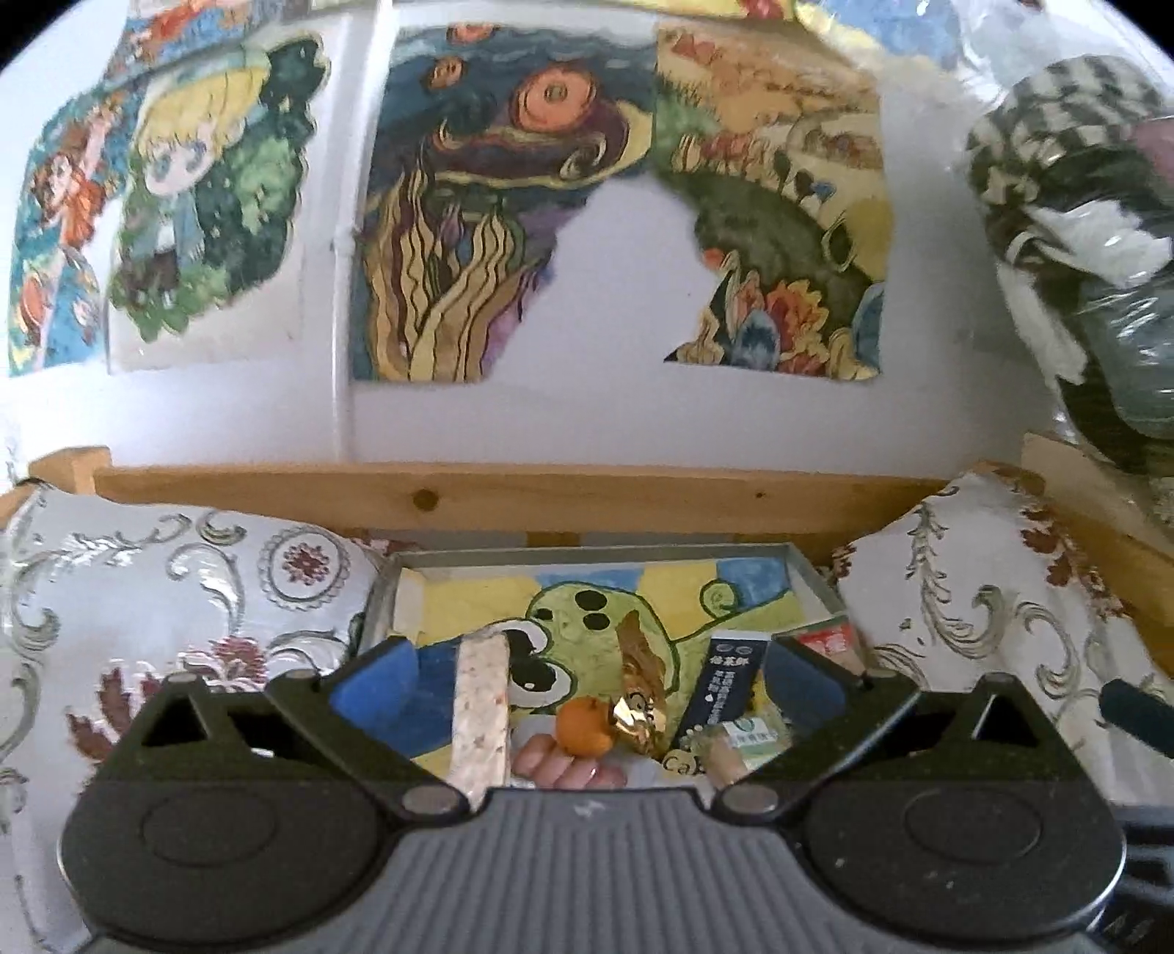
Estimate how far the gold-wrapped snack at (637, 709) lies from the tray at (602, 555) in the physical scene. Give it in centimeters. 17.9
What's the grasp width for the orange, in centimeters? 3.3
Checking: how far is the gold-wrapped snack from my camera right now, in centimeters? 29.6
